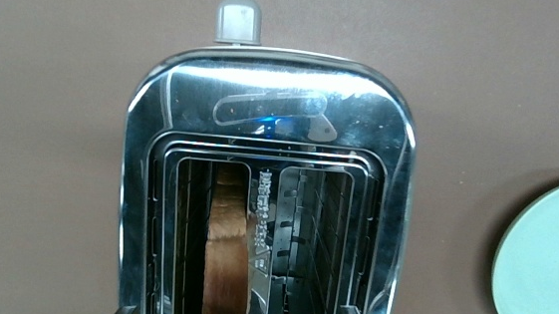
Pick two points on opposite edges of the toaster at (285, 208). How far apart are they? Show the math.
Real size ≈ 14.7 cm
Edges: (120, 198), (408, 216)
Apparent size = √((408 - 120)² + (216 - 198)²) = 289 px
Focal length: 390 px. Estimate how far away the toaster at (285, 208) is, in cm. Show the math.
Distance = focal length × real size / apparent size = 390 × 14.7 / 289 = 19.8 cm
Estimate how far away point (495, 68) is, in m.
0.35
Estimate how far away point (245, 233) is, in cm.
18.8
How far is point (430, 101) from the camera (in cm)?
36.1
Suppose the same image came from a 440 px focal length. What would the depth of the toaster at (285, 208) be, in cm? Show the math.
Distance = focal length × real size / apparent size = 440 × 14.7 / 289 = 22.4 cm
